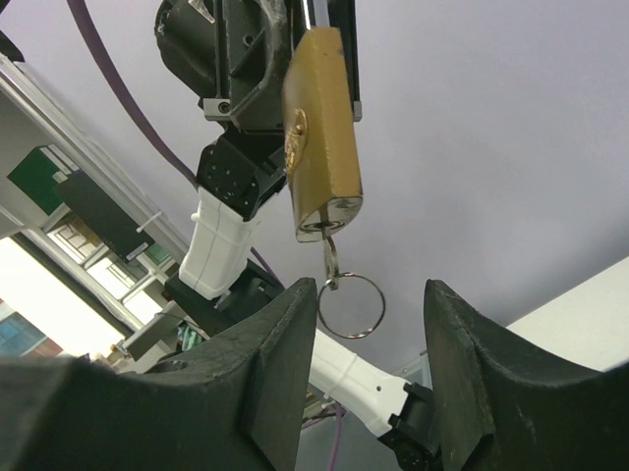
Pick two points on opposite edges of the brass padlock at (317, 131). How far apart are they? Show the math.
True size: about 6.2 cm
Edge pixels: (306, 32), (330, 234)
Size in the image = sqrt((330 - 306)^2 + (234 - 32)^2) = 203 px
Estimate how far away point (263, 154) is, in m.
0.328
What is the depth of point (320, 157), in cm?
11.9
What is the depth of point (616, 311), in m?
0.629
